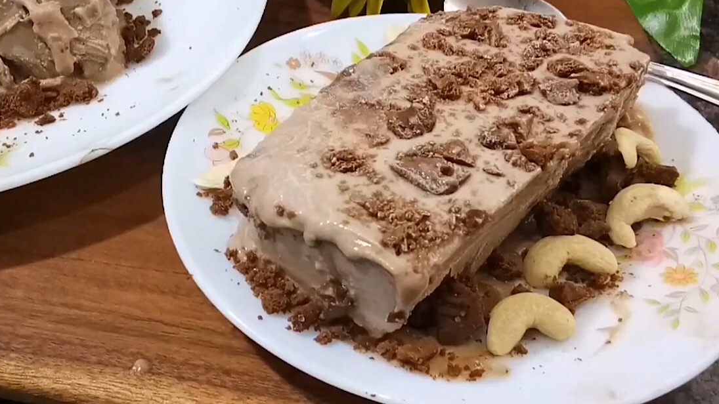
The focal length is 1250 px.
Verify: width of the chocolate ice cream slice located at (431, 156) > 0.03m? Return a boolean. True
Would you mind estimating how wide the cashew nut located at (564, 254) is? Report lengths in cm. ~1.2cm
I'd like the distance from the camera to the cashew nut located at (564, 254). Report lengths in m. ~0.337m
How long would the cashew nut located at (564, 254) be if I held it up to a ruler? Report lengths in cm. ~2.4cm
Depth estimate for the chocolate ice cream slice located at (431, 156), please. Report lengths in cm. ~33.3cm
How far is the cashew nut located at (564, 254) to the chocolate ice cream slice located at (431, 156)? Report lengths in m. ~0.045m
